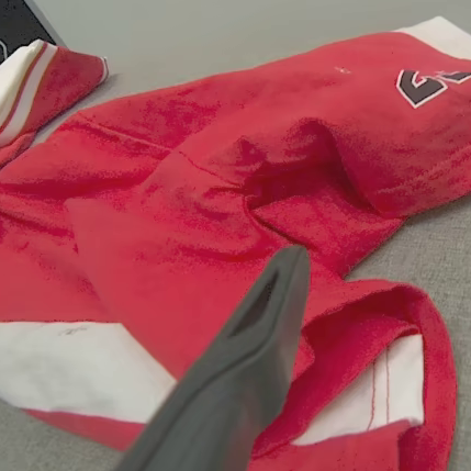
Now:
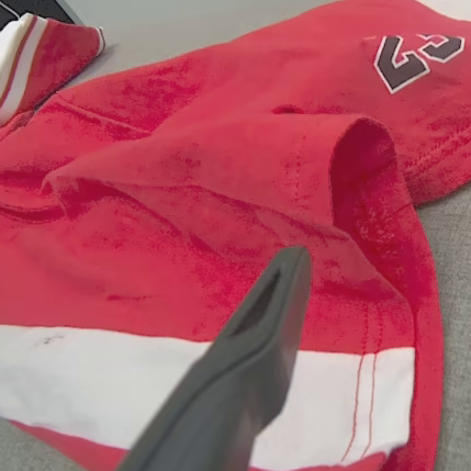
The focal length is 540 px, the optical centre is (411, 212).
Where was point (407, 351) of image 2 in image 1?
[415, 341]
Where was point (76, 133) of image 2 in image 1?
[93, 149]
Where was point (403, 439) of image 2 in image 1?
[419, 418]
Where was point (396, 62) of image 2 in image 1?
[417, 82]
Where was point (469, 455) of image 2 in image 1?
out of view
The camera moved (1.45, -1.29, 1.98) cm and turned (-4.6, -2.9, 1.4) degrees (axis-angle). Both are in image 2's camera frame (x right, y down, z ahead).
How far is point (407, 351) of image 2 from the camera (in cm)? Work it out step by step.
Match in image 1: (415, 341)
Lens distortion: small
With the camera's turn undone = (415, 341) rotated by (4.6, 2.9, -1.4) degrees = (445, 296)
Shift in y = 296 − 351 = -55 px
Pixels from centre = 296 − 212 = 84 px
Depth = (focal length × move down − pixels from centre × move ahead) / shift = (540 × (-1.29) − 84 × 1.98) / (-55) = (-696.6 − 166.32) / (-55) = -862.92 / (-55) = 15.7 cm
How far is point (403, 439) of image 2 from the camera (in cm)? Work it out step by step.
Match in image 1: (419, 418)
Lens distortion: small
With the camera's turn undone = (419, 418) rotated by (4.6, 2.9, -1.4) degrees = (450, 370)
Shift in y = 370 − 439 = -69 px
Pixels from centre = 370 − 212 = 158 px
Depth = (focal length × move down − pixels from centre × move ahead) / shift = (540 × (-1.29) − 158 × 1.98) / (-69) = (-696.6 − 312.84) / (-69) = -1009.44 / (-69) = 14.6 cm
